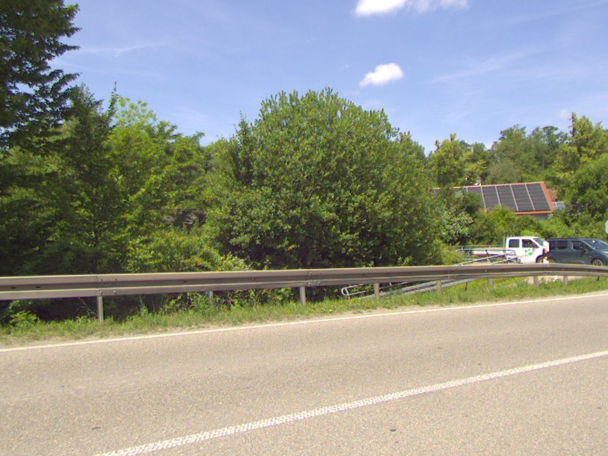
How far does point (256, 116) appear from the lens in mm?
24108

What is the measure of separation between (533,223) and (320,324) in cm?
5873

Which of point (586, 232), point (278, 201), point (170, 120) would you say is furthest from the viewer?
point (586, 232)

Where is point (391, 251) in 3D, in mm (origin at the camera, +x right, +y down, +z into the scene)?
(3352, 879, 23314)

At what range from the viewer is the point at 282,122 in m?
23.1

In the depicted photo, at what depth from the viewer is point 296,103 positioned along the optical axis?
24615 mm

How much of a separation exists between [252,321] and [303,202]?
1145 centimetres

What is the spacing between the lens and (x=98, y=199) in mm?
11634

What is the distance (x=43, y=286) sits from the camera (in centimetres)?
755

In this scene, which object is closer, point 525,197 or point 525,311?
point 525,311

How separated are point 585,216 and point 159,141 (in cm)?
4705

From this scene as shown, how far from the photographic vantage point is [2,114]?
9.65 m

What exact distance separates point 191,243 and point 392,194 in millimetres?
8526

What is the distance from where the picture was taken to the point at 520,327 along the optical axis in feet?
30.4

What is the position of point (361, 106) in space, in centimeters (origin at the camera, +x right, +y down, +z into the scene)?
(219, -454, 2283)

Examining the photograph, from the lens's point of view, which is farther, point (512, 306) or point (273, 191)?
point (273, 191)

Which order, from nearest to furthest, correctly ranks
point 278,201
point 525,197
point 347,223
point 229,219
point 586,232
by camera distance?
point 278,201 < point 347,223 < point 229,219 < point 586,232 < point 525,197

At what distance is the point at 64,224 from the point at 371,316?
6454 mm

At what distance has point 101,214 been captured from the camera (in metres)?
11.6

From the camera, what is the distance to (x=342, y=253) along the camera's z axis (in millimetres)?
23498

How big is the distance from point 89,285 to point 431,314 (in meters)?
5.73

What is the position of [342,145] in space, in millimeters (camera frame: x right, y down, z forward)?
(1489, -3193, 23512)

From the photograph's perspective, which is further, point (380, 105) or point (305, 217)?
point (380, 105)
